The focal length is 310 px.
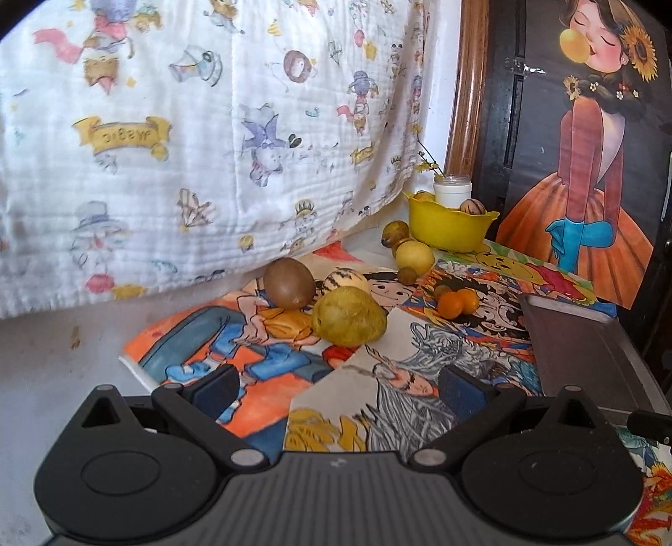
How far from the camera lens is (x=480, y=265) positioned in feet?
1.934

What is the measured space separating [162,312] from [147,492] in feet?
0.832

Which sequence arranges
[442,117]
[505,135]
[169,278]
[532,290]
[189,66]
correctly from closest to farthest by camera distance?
1. [189,66]
2. [169,278]
3. [532,290]
4. [442,117]
5. [505,135]

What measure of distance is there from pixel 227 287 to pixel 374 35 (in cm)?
37.9

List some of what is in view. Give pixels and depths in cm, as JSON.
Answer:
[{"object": "yellow bowl", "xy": [450, 229], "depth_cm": 57.9}, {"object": "metal tray", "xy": [588, 357], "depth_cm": 30.9}, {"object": "painted girl", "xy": [588, 147], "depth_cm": 66.3}, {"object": "patterned white cloth", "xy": [202, 139], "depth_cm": 19.8}, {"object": "brown kiwi", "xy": [289, 284], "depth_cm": 32.1}, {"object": "yellow-green pear", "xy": [349, 316], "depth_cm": 26.5}]

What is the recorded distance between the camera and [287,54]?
22.2 centimetres

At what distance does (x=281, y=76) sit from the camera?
22.8 centimetres

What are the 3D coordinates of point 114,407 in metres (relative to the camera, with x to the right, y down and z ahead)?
(-0.065, 0.034, 0.069)

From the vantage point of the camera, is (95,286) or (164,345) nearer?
(95,286)

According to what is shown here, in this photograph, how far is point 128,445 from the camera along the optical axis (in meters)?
0.054

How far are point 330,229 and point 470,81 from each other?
600 mm

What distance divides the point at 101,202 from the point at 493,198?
101.2cm

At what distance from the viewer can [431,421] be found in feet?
0.681

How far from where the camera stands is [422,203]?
1.928 feet

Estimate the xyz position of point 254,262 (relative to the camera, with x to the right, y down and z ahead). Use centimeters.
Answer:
(-8.3, -2.8, 29.6)

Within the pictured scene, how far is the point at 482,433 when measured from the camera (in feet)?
0.219

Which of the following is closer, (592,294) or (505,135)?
(592,294)

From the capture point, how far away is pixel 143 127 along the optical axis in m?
0.156
